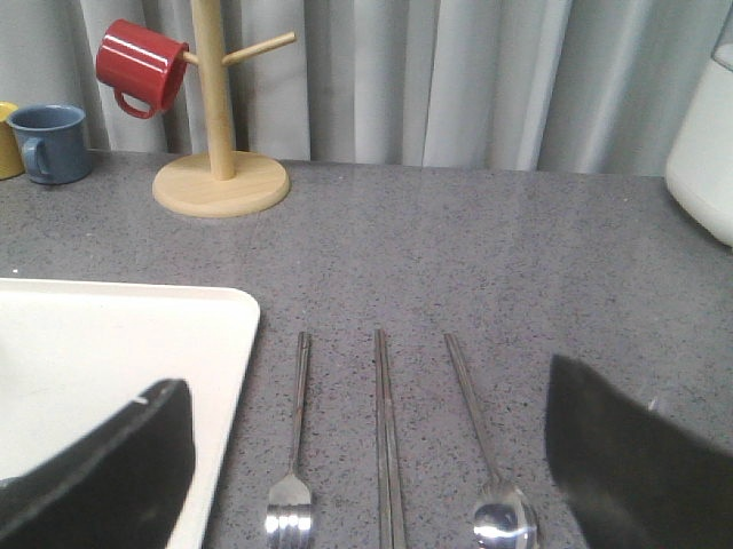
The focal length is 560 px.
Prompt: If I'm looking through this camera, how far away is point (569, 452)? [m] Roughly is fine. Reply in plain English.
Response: 0.11 m, roughly.

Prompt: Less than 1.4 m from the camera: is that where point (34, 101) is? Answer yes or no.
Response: Yes.

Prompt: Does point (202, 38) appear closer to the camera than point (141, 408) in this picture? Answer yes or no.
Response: No.

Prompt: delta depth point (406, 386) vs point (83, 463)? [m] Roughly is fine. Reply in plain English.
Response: Point (406, 386) is farther by 0.32 m.

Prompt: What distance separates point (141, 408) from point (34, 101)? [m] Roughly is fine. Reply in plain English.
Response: It comes to 0.73 m.

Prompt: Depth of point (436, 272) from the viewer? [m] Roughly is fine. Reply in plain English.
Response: Maybe 0.53 m.

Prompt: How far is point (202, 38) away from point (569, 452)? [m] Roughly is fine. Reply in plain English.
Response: 0.55 m

